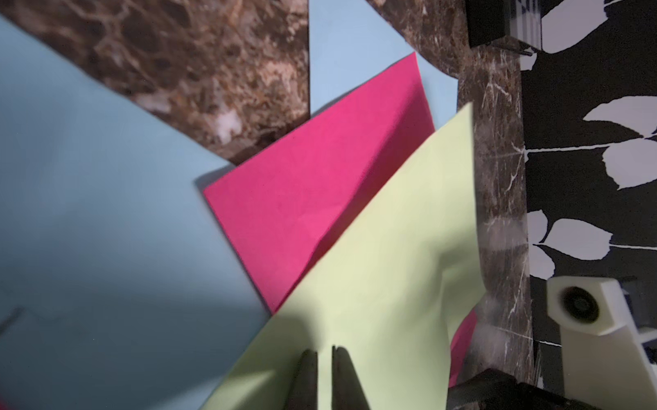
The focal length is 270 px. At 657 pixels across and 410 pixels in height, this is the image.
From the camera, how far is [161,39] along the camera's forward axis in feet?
0.209

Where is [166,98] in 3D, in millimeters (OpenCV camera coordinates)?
(-39, -24, 64)

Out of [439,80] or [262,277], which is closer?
[262,277]

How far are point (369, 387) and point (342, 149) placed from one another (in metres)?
0.096

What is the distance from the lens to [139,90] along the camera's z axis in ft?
0.198

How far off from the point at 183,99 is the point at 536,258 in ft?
2.362

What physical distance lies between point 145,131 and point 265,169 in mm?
32

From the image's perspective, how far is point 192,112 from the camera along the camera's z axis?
0.226ft

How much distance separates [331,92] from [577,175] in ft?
2.013

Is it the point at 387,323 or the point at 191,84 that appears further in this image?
the point at 387,323

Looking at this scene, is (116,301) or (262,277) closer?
(116,301)

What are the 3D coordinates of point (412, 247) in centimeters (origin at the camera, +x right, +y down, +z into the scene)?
(4.3, 2.0, 14.3)

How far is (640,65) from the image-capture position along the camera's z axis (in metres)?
0.439

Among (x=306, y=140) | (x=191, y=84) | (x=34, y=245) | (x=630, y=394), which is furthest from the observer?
(x=630, y=394)

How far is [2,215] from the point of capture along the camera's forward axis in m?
0.045

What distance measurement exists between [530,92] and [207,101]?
0.645 m

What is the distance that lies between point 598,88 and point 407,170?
558 millimetres

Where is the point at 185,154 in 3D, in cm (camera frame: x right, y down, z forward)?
(-3.6, -1.2, 6.7)

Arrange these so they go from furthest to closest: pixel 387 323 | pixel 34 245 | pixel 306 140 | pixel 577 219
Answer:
1. pixel 577 219
2. pixel 387 323
3. pixel 306 140
4. pixel 34 245

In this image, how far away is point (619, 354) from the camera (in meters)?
0.160

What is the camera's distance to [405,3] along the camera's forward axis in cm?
15.7

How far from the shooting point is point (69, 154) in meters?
0.051

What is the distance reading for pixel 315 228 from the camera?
0.098m
